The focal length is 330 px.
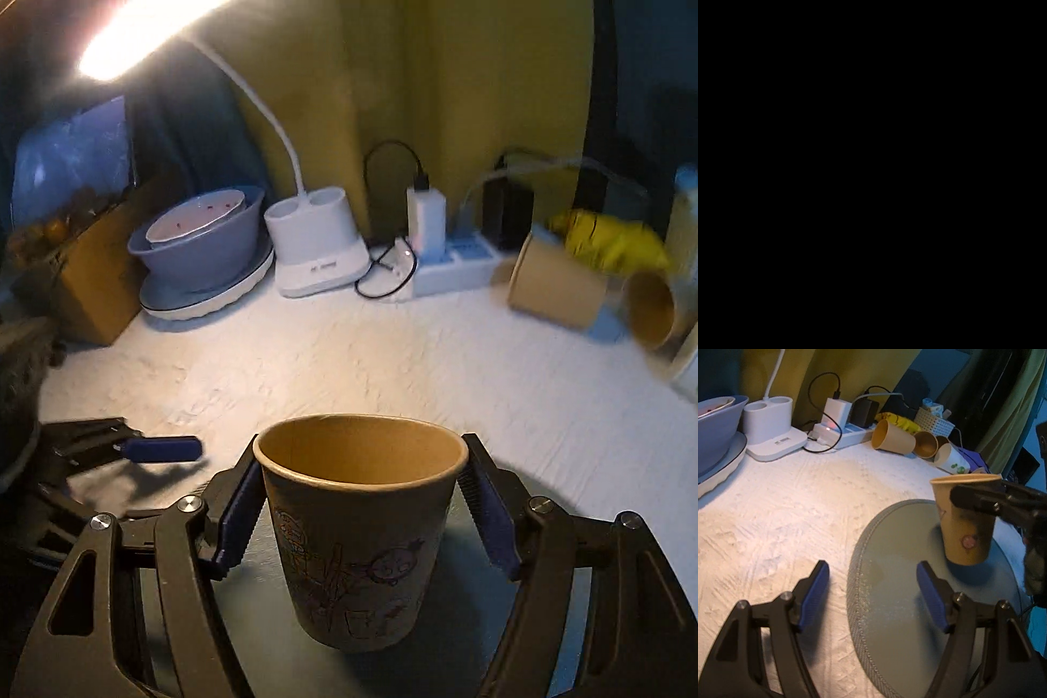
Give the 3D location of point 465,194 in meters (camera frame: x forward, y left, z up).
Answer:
(0.291, -0.115, 0.155)

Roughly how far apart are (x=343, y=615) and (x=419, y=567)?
0.031m

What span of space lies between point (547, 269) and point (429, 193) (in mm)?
125

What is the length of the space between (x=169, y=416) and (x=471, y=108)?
374mm

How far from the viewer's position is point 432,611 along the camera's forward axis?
0.405 ft

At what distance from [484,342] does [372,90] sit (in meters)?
0.254

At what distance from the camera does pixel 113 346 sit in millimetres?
320

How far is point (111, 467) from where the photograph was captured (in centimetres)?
20.8

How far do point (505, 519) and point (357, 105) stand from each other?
333 millimetres

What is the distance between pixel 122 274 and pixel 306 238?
0.230 meters

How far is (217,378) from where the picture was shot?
263 mm

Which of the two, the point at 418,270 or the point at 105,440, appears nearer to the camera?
the point at 105,440

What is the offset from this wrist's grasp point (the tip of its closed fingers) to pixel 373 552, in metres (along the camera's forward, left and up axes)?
(-0.053, 0.001, -0.015)

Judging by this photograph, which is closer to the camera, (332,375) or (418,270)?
(332,375)

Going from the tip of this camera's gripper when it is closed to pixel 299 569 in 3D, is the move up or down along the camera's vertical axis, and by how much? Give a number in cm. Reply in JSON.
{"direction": "down", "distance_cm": 3.0}

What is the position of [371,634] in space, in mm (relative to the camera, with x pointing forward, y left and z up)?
(83, -6, -99)

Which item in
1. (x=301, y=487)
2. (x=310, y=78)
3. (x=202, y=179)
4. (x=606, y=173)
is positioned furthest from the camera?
(x=202, y=179)

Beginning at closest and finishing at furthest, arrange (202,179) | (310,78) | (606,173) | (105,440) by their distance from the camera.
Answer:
1. (105,440)
2. (310,78)
3. (606,173)
4. (202,179)

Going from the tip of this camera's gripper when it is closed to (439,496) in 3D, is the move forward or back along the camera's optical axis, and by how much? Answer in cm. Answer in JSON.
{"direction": "back", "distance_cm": 4.9}

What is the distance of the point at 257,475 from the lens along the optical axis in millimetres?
97

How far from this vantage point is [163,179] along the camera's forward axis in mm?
362

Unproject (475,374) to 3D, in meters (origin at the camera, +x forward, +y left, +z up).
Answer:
(0.229, -0.092, -0.019)

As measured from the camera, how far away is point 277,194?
34.9cm

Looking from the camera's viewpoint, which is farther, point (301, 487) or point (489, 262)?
point (489, 262)

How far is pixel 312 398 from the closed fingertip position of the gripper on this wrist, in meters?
0.112

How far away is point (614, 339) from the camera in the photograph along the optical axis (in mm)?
224

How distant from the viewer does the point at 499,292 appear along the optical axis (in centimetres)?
29.0
